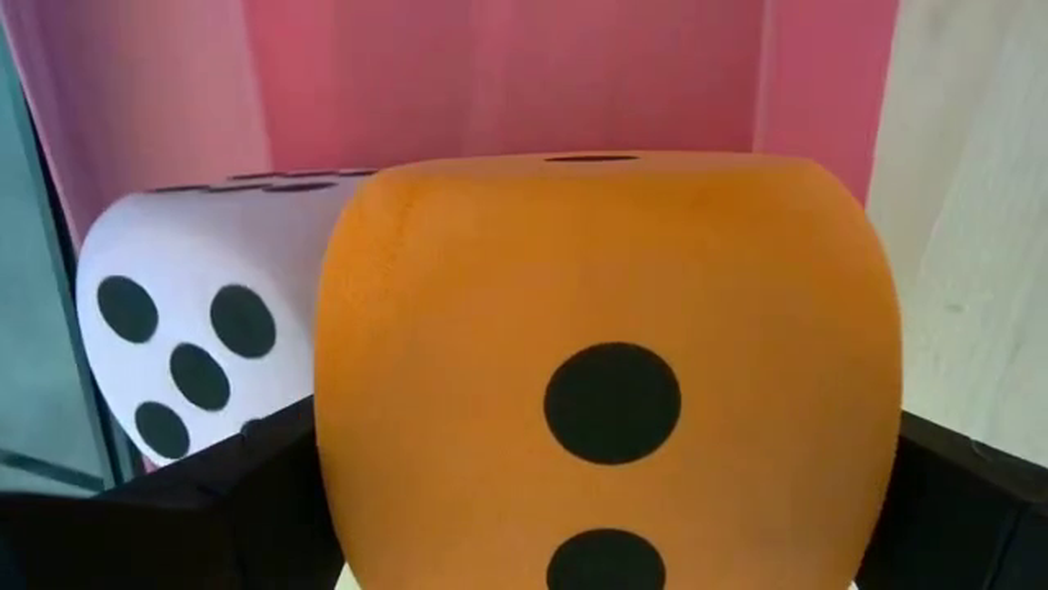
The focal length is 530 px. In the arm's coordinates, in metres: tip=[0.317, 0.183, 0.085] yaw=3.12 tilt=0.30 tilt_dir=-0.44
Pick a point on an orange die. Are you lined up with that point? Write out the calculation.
Orange die: pixel (606, 328)
Where the gripper would land: (577, 392)
Offset right in the picture ≈ 0.011 m
Offset up in the picture ≈ 0.025 m
Picture right, in the arm's axes = (cos(yaw), sin(yaw)) = (cos(3.12), sin(3.12)) = (-1.000, 0.022)
Picture up, in the arm's axes = (-sin(yaw), cos(yaw)) = (-0.022, -1.000)
Move = offset right × picture right + offset up × picture up = 0.011 × (-1.000, 0.022) + 0.025 × (-0.022, -1.000) = (-0.012, -0.025) m
Target = tip + move = (0.317, 0.183) + (-0.012, -0.025) = (0.305, 0.158) m
Distance to move = √((-0.012)² + (-0.025)²) = 0.028 m
Lined up (within 0.02 m)? 0.028 ≥ 0.02, so no
